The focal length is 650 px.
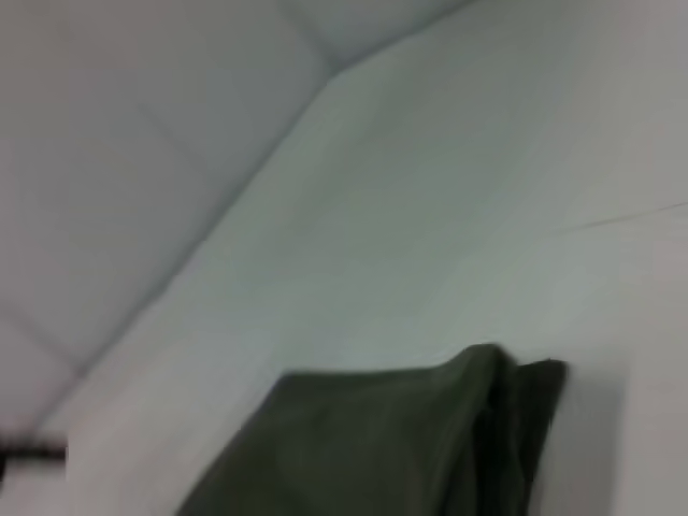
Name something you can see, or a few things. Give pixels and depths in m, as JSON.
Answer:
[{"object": "shirt", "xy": [409, 441], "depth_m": 0.419}]

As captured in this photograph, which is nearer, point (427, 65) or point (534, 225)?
point (534, 225)

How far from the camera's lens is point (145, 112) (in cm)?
106.1

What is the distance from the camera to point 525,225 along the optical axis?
1.766 feet

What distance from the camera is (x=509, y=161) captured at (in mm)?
633

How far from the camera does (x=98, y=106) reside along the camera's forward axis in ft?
3.320

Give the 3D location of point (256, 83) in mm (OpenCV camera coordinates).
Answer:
(-174, -328, 1210)

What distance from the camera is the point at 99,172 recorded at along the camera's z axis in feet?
3.270

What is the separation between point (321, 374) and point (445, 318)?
118 mm

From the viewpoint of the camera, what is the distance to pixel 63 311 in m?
0.936

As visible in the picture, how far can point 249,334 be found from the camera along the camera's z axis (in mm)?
732

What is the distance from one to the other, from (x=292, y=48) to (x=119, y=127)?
1.296 feet

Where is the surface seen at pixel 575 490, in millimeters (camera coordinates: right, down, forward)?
(115, 118, 336)

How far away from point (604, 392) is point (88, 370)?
782mm

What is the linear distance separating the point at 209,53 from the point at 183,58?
0.176ft

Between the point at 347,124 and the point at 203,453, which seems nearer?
the point at 203,453

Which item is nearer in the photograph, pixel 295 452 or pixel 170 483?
pixel 295 452

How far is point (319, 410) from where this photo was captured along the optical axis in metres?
0.515
